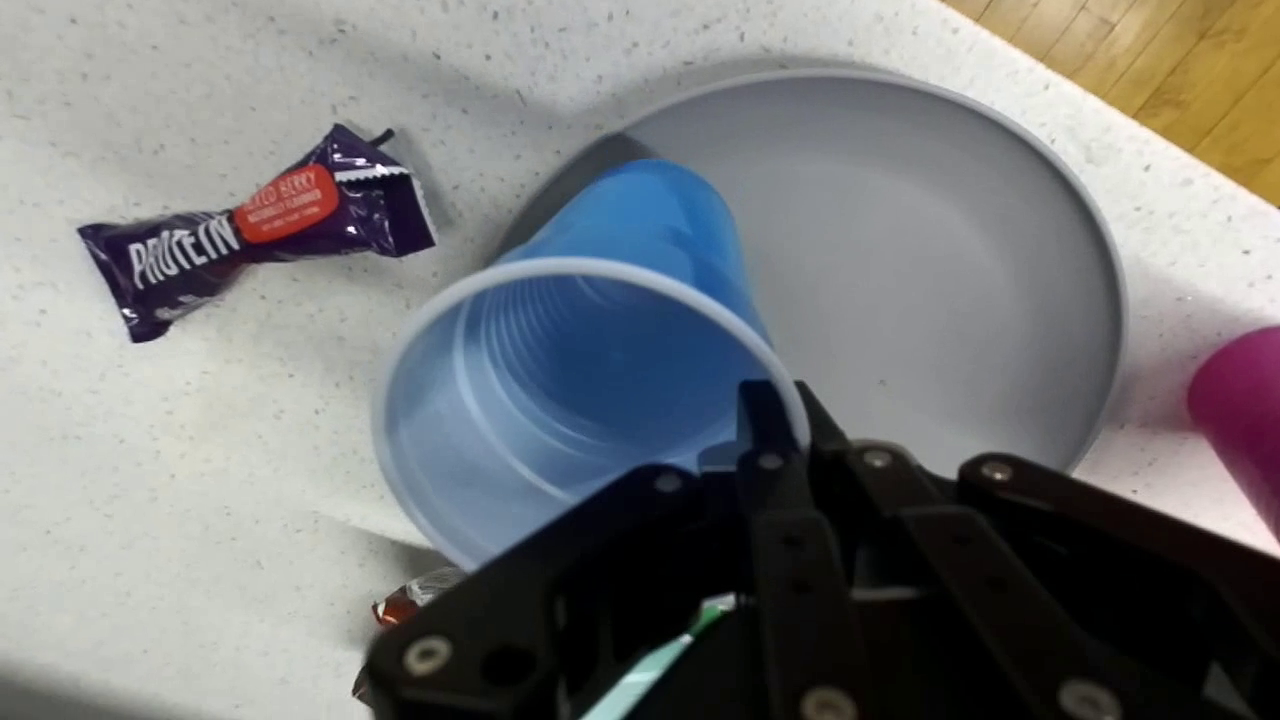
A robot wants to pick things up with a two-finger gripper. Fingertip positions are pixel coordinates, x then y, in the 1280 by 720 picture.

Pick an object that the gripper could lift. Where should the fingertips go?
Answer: [[224, 166], [299, 274]]

